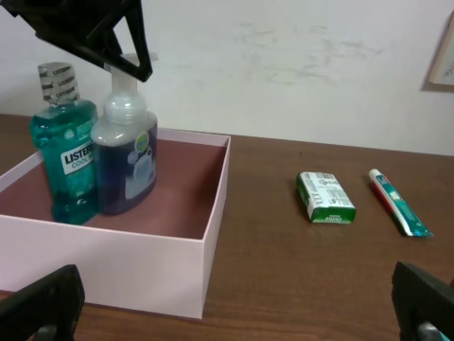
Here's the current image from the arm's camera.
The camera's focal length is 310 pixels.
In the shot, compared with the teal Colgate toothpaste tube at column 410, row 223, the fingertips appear lower.
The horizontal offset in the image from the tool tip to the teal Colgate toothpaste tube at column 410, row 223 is 23.0 cm right.
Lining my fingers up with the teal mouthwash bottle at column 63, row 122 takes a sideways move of 16.1 cm left.
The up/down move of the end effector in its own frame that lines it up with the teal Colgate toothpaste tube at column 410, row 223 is 15.4 cm down.
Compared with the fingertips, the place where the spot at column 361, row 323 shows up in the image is lower.
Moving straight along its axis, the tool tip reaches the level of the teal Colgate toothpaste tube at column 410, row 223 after 25.9 cm.
